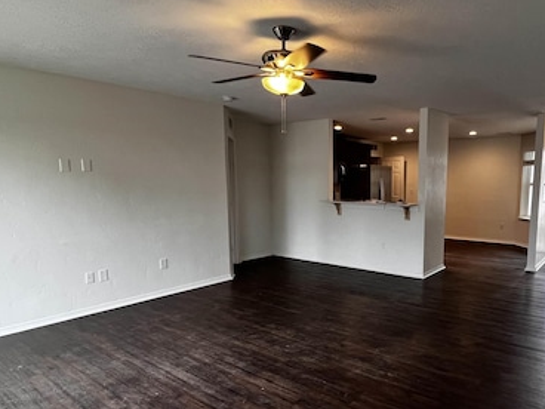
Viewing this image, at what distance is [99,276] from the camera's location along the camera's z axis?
472cm

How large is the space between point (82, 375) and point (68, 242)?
1.76 m

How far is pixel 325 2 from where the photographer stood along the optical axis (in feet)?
7.68

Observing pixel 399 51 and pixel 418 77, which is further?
pixel 418 77

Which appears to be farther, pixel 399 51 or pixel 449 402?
pixel 399 51

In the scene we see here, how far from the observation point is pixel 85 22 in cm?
302

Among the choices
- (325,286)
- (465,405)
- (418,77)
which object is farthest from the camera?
(325,286)

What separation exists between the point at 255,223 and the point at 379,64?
4347 millimetres

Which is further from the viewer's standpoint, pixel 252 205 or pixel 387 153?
pixel 387 153

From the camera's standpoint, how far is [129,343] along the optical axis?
3.71 meters

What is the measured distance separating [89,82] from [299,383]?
381 cm

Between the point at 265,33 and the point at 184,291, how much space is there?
359 cm

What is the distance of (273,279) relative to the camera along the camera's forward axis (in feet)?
18.8

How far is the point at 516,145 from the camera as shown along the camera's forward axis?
7437 millimetres

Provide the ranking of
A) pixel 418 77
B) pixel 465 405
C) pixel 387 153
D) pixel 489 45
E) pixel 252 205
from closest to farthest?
1. pixel 465 405
2. pixel 489 45
3. pixel 418 77
4. pixel 252 205
5. pixel 387 153

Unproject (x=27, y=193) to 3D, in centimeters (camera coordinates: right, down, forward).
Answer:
(-227, -7, 429)

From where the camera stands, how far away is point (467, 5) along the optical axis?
2.16m

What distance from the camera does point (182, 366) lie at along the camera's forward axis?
3.14m

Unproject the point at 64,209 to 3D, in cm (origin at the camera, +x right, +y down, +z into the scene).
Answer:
(-206, 9, 449)

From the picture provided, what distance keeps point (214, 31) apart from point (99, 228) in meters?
2.74

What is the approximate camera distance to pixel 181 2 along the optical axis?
8.36 ft

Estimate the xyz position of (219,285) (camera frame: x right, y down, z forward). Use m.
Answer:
(-0.67, 1.17, 5.58)

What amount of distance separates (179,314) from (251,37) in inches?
116
